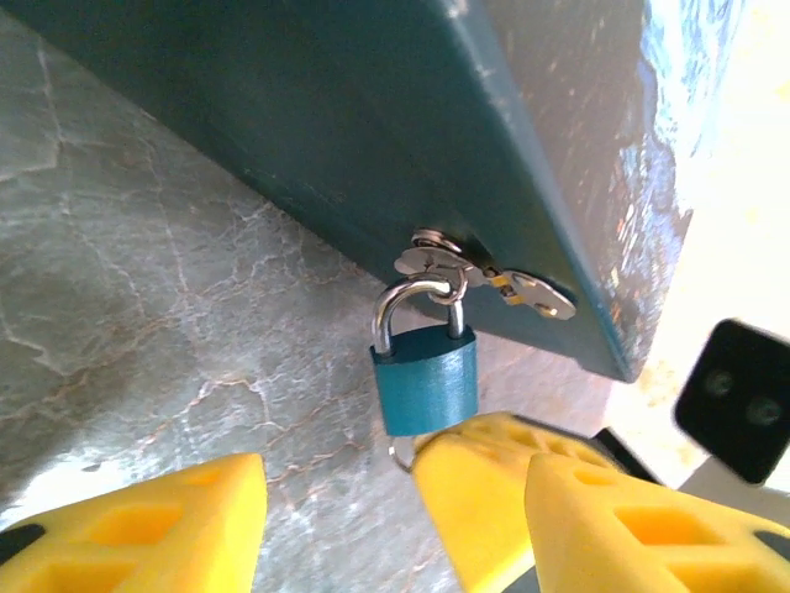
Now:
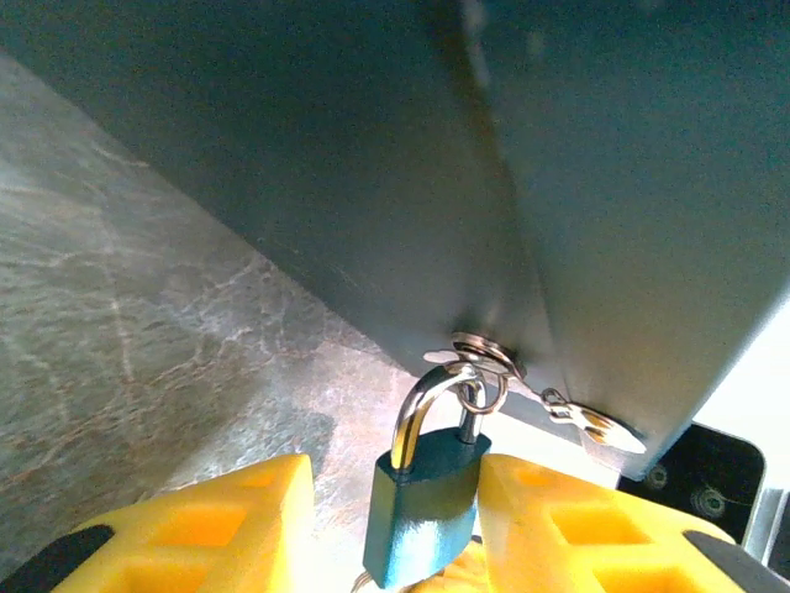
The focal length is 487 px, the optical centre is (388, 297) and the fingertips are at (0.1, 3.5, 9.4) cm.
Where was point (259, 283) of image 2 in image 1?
[278, 218]
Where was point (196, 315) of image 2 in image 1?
[228, 242]
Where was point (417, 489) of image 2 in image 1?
[402, 369]
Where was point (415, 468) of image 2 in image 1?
[396, 352]
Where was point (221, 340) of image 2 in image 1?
[252, 263]
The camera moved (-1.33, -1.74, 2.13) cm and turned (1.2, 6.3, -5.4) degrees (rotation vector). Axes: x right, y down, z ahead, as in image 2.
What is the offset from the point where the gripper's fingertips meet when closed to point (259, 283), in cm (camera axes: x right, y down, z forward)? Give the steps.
Match in image 1: (278, 218)
Lens distortion: small
With the camera's turn undone = (278, 218) rotated by (-1.2, -6.3, 5.4) degrees = (228, 213)
Parallax in y = 213 - 283 = -70 px
Pixels from centre = 213 - 297 = -84 px
Depth = (focal length · move down - pixels from centre · move ahead) / parallax = (487 · (-1.74) - (-84) · 2.13) / (-70) = (-847.38 - (-178.92)) / (-70) = -668.46 / (-70) = 9.5 cm
Right of the camera = (x - centre x) · depth / focal length = (259 - 388) · 9.5 / 487 = -2.5 cm
Down from the camera = (y - centre y) · depth / focal length = (283 - 297) · 9.5 / 487 = -0.3 cm
Offset = (right, down, depth) - fingertips = (-2.5, -0.3, 9.5) - (0.1, 3.5, 9.4) = (-2.6, -3.8, 0.1) cm
Would the fingertips close on that exact spot? no
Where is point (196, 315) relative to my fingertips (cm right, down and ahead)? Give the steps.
Match in image 1: (228, 242)
Lens distortion: small
With the camera's turn undone = (228, 242) rotated by (-1.2, -6.3, 5.4) degrees = (173, 232)
Parallax in y = 232 - 315 = -83 px
Pixels from centre = 232 - 297 = -65 px
Depth = (focal length · move down - pixels from centre · move ahead) / parallax = (487 · (-1.74) - (-65) · 2.13) / (-83) = (-847.38 - (-138.45)) / (-83) = -708.93 / (-83) = 8.5 cm
Right of the camera = (x - centre x) · depth / focal length = (196 - 388) · 8.5 / 487 = -3.4 cm
Down from the camera = (y - centre y) · depth / focal length = (315 - 297) · 8.5 / 487 = 0.3 cm
Offset = (right, down, depth) - fingertips = (-3.4, 0.3, 8.5) - (0.1, 3.5, 9.4) = (-3.5, -3.2, -0.9) cm
Would the fingertips close on that exact spot? no
